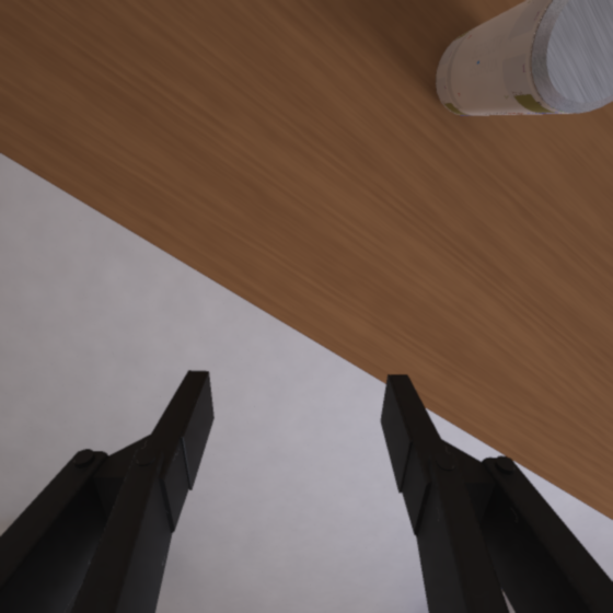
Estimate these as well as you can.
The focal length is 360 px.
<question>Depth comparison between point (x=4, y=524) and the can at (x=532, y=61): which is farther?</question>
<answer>That would be point (x=4, y=524).</answer>
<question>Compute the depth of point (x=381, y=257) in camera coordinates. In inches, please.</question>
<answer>Roughly 13.1 inches.</answer>
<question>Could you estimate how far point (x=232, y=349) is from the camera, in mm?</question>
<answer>It's 1350 millimetres away.</answer>
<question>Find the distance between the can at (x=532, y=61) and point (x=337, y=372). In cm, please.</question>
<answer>129.9 centimetres or so.</answer>
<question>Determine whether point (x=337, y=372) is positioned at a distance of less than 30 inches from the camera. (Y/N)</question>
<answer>N</answer>
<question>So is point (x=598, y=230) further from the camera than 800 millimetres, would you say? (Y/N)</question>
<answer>N</answer>
